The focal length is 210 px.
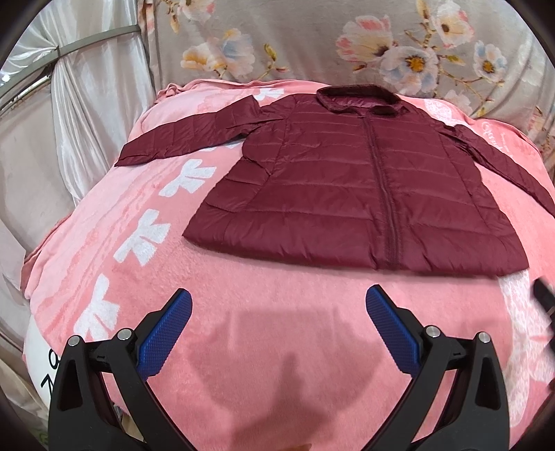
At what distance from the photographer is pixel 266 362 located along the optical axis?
169mm

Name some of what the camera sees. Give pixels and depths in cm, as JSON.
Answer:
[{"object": "pink blanket", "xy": [278, 347], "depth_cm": 17.8}, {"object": "maroon jacket", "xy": [364, 194], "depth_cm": 25.8}]

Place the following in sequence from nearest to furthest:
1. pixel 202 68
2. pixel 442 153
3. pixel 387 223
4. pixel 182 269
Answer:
pixel 387 223 < pixel 182 269 < pixel 442 153 < pixel 202 68

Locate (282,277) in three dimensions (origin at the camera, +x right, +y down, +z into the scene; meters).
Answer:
(0.006, 0.057, 0.227)

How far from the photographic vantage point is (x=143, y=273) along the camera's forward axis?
24.7 centimetres

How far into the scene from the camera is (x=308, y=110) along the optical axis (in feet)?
1.620

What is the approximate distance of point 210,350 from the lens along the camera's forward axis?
7.07 inches

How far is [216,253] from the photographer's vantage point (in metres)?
0.258

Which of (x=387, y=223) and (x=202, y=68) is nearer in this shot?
(x=387, y=223)

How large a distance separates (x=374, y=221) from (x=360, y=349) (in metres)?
0.137

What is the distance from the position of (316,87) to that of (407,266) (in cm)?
64.7

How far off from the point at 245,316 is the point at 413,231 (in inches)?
8.10

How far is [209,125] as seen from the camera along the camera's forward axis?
0.497 m

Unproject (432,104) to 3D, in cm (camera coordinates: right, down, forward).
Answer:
(52.3, -40.7, 48.8)

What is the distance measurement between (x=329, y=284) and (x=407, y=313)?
0.140 m

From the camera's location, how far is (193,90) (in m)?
0.634

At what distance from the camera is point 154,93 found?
61.1 cm

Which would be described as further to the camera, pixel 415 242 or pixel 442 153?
pixel 442 153
